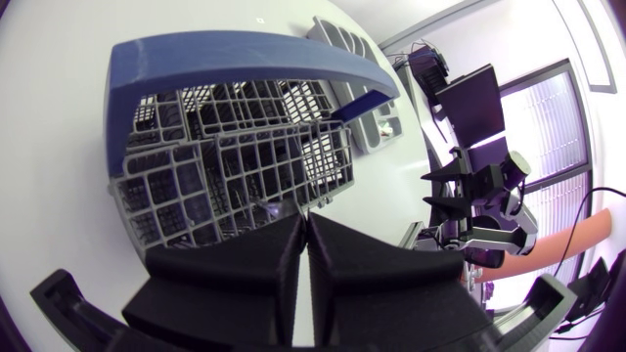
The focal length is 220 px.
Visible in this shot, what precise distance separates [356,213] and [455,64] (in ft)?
6.45

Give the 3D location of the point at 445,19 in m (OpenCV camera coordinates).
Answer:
(0.645, -0.640, 0.705)

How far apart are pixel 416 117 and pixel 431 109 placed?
546 mm

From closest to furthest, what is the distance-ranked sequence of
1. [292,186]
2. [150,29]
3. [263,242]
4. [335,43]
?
1. [263,242]
2. [292,186]
3. [150,29]
4. [335,43]

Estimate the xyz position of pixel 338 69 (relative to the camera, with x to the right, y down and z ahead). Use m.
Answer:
(0.015, -0.039, 0.091)

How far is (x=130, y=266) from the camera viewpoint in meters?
0.16

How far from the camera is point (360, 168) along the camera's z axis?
0.48 m

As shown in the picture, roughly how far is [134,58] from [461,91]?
59.24 inches

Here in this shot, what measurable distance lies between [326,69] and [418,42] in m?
1.76

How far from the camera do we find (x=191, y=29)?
28.5cm

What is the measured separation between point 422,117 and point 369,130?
2.443ft

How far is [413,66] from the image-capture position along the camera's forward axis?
1.30 meters

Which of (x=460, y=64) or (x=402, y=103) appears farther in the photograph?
(x=460, y=64)

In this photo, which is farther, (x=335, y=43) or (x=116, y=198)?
(x=335, y=43)

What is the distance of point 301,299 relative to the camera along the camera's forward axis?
28.6cm

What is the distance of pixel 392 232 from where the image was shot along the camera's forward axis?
1.676 ft

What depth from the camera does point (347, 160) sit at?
0.795ft

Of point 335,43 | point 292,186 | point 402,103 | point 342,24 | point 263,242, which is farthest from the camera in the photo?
point 402,103

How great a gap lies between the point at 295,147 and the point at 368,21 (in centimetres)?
119.5

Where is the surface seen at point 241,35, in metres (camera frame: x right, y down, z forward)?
(-0.020, -0.040, 0.062)

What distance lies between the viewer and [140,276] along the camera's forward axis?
0.532 ft

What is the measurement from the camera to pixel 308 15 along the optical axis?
1.831 ft
